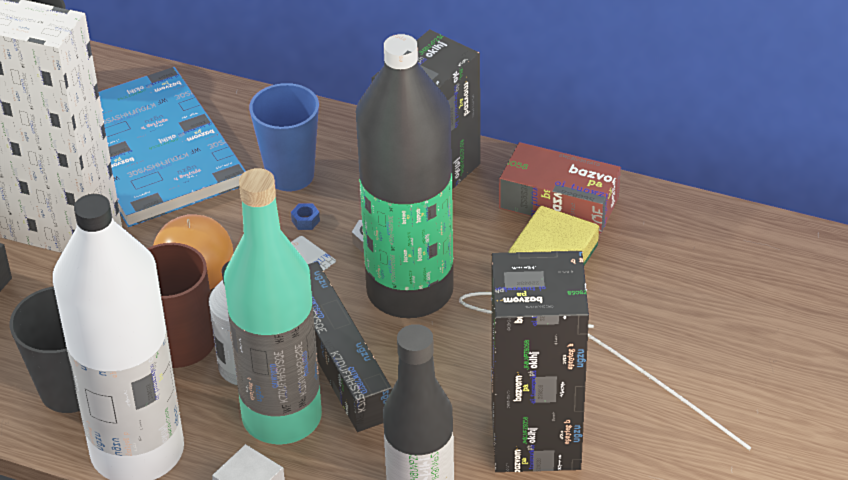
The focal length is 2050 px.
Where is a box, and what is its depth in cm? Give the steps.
Location: (538, 360)
Opposite edges: (492, 361), (586, 361)
Size in the image = 586 - 492 = 94 px
Actual size: about 8.2 cm
Depth = focal length * actual size / size in the image = 2050 * 8.2 / 94 = 178.8 cm
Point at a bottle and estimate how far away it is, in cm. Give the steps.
Location: (418, 414)
Opposite edges: (385, 403), (449, 401)
Size in the image = sqrt((449 - 385)^2 + (403 - 401)^2) = 64 px
Actual size: about 5.4 cm
Depth = focal length * actual size / size in the image = 2050 * 5.4 / 64 = 173.0 cm
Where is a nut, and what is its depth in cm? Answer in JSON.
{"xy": [307, 221], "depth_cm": 211.6}
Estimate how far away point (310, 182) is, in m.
2.175
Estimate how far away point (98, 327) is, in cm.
174.3
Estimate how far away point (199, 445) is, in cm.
192.1
